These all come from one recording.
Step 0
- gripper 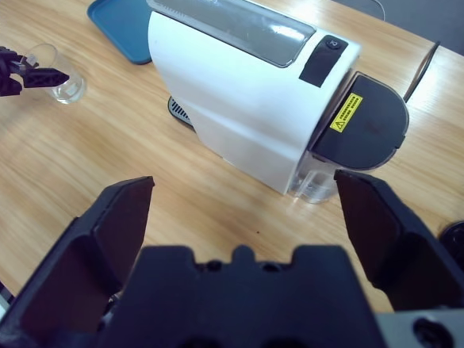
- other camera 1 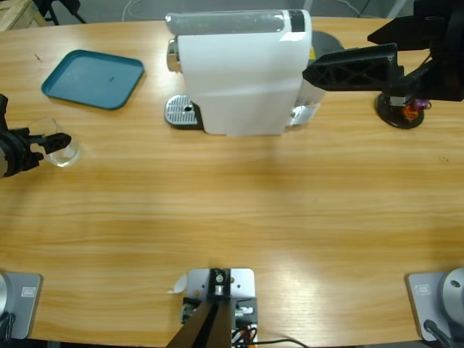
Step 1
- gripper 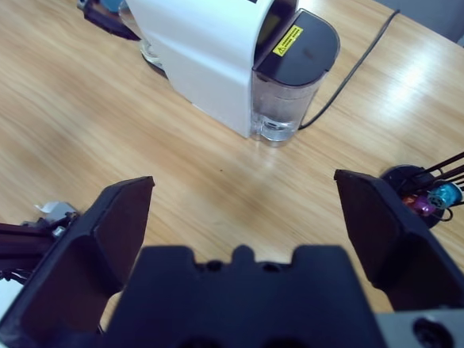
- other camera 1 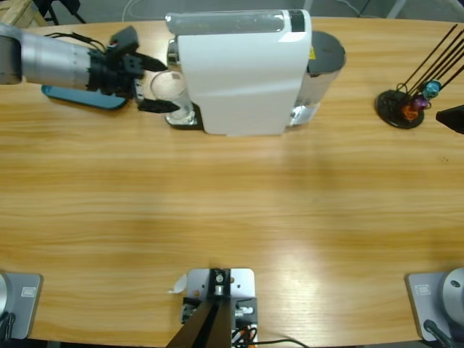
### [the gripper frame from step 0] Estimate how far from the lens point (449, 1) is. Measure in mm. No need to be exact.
Approximately 1483 mm.

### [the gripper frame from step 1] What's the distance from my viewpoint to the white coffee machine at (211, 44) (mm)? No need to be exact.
It's 277 mm away.

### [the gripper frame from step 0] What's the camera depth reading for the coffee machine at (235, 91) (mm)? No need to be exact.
Approximately 226 mm.

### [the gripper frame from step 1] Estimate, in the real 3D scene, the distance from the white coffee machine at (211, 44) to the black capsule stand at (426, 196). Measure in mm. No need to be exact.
Looks like 335 mm.

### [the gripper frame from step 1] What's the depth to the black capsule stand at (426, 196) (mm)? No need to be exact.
Maybe 303 mm.

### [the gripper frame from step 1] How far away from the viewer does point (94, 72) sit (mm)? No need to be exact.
It's roughly 487 mm from the lens.

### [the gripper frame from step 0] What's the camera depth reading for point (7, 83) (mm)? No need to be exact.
Estimated at 378 mm.

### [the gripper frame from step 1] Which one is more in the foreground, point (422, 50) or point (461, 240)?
Should be point (461, 240).

